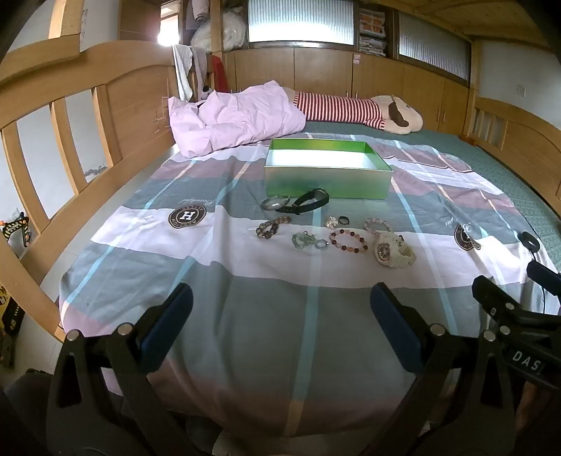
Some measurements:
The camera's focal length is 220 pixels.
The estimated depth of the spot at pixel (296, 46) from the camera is 1.05 m.
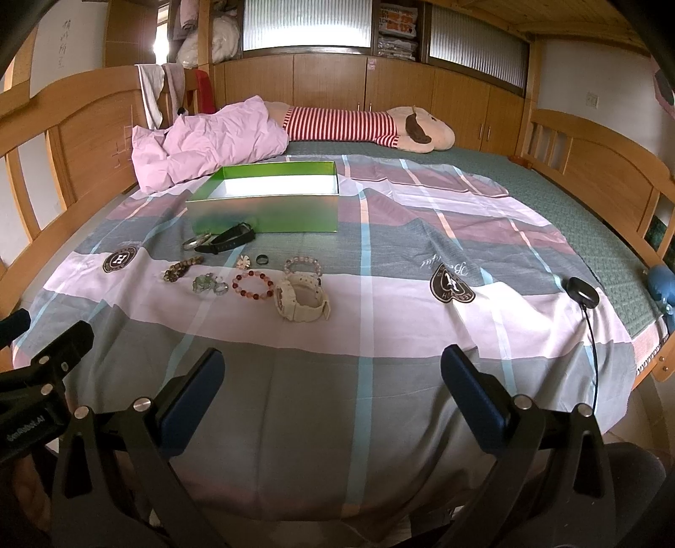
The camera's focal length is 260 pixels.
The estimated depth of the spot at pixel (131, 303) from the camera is 0.30 m.
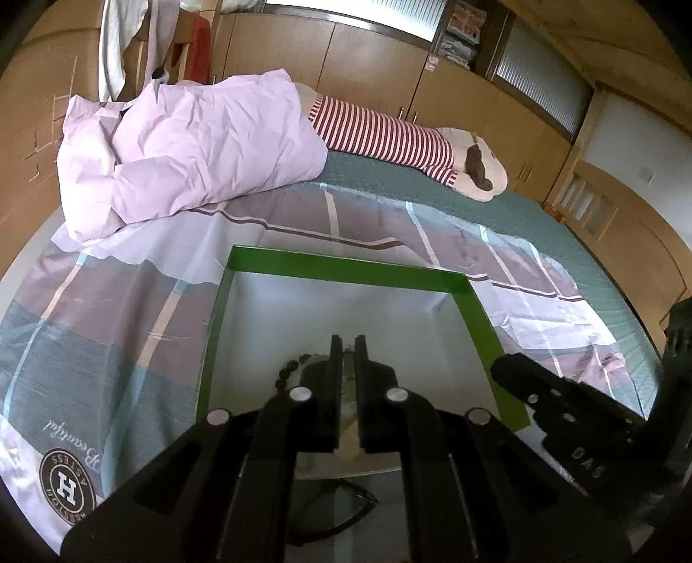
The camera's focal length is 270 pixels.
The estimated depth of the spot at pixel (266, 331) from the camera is 0.27 m.
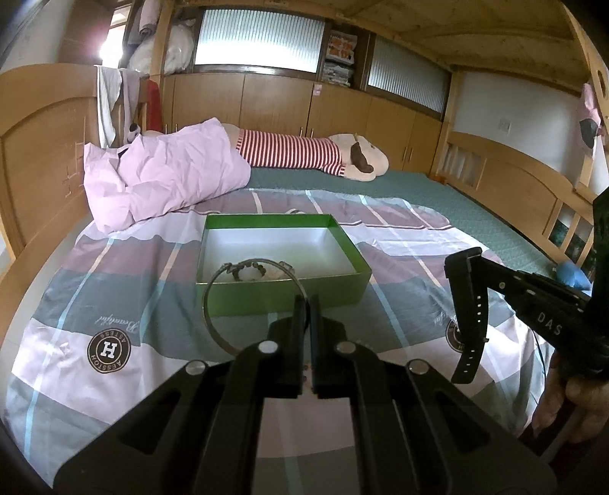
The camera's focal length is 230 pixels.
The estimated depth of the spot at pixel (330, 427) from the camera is 0.21 m.
